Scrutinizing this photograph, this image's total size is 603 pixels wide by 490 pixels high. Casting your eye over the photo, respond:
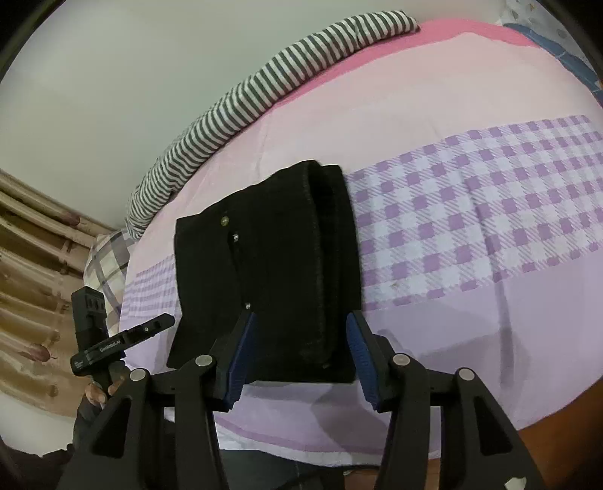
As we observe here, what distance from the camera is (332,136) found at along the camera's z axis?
25.0 centimetres

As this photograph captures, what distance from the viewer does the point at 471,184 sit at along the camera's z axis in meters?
0.138

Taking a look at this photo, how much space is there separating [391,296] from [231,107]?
0.442m

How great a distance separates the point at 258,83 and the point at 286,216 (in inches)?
14.08

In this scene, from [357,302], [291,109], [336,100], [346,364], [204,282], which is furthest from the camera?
[291,109]

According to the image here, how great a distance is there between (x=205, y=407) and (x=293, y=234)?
0.127 metres

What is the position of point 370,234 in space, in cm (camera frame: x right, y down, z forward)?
(5.7, -1.8, 18.2)

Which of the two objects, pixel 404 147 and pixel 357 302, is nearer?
pixel 357 302

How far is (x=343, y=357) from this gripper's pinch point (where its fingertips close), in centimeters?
4.3

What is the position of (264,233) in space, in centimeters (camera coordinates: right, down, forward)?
(-2.8, -1.7, 17.9)

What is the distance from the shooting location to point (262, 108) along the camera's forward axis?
15.37 inches

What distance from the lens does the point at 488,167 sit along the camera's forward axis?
0.429 feet

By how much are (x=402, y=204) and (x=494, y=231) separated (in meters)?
0.079

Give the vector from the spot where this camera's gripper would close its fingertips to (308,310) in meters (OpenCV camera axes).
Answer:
(0.004, -0.002, 0.019)

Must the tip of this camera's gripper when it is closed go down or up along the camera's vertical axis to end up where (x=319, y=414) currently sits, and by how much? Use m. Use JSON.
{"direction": "down", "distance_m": 0.082}

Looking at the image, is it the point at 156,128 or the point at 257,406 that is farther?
the point at 156,128

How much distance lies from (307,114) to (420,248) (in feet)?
0.875

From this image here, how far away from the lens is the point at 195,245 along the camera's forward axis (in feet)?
0.808

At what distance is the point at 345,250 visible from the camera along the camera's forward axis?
17.9 centimetres

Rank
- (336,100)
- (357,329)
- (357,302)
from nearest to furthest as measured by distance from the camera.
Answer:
(357,329)
(357,302)
(336,100)

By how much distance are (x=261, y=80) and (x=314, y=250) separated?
0.393 meters

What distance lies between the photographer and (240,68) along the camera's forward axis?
16.11 inches

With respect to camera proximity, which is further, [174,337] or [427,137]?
[174,337]

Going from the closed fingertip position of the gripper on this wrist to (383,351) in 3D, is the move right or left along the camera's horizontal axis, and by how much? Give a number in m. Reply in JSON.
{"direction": "right", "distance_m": 0.031}

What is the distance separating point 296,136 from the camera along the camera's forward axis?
0.293 meters

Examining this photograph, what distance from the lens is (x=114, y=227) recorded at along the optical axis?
0.926 meters

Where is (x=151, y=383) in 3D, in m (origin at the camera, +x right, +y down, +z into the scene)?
(-0.054, 0.046, 0.062)
